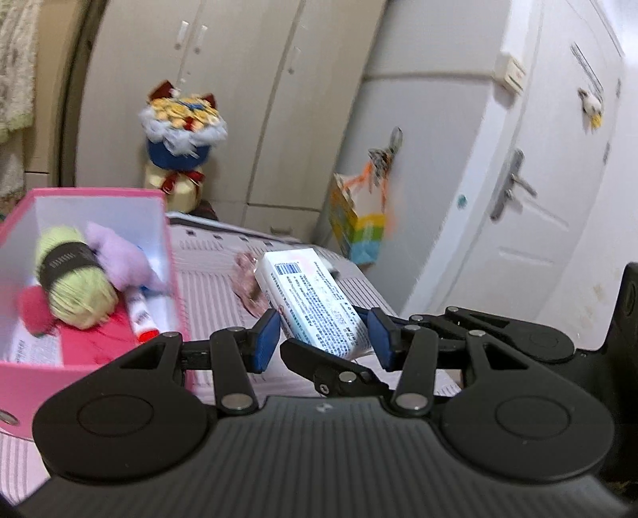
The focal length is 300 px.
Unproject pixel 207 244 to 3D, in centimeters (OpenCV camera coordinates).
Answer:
(-20.3, -0.4, 50.3)

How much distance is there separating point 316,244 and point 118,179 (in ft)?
3.001

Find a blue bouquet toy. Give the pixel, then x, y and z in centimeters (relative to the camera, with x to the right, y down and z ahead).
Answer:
(182, 132), at (-36.5, -29.8, 67.6)

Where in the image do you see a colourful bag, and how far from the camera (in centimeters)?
[359,231], 88.5 centimeters

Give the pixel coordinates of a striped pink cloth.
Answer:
[215,303]

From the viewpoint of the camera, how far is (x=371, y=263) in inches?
39.48

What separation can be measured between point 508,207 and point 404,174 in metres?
0.348

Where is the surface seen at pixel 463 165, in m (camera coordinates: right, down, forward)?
(0.361, -0.207, 0.681)

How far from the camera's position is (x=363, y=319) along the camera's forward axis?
6.41 inches

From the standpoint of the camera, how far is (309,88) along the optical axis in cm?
103.1

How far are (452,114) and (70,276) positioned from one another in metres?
0.878

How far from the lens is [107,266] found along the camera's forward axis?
0.791 ft

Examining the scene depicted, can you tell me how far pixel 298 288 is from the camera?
163 mm

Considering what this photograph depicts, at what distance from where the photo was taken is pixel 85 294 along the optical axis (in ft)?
0.694

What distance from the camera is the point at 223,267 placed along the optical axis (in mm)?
453

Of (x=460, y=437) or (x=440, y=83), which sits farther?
(x=440, y=83)

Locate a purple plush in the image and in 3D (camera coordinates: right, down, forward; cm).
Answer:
(120, 259), at (-20.3, 1.4, 25.0)

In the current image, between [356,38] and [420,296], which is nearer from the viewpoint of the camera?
[420,296]

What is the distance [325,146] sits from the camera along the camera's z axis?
1.191 meters

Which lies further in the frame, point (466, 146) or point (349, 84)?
point (349, 84)

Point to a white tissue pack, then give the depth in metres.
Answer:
(315, 303), 0.160 metres

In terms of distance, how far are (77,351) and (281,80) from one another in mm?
1053

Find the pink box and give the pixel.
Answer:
[50, 388]
